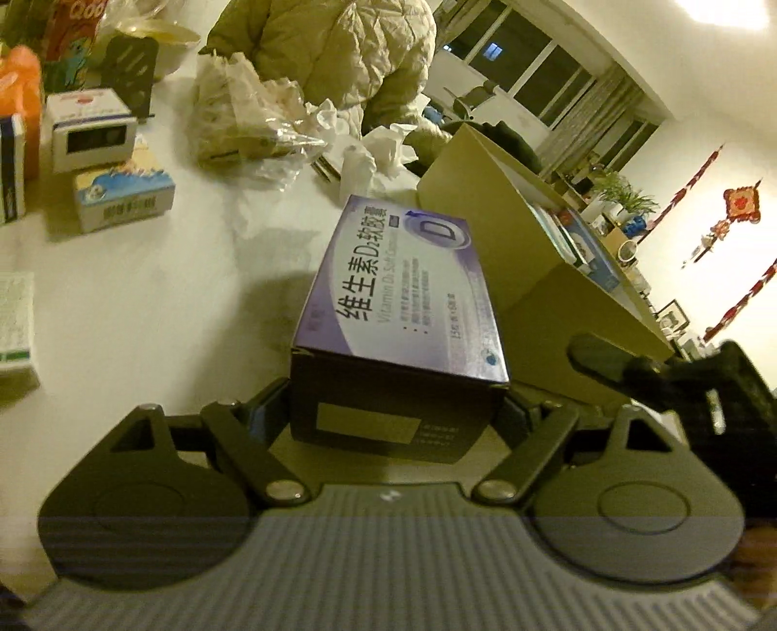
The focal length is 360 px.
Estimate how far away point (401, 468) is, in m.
0.183
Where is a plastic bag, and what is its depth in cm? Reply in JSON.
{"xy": [255, 128], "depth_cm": 25.8}
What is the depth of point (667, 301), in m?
2.230
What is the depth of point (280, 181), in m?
0.291
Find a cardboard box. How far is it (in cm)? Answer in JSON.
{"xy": [397, 360], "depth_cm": 11.6}
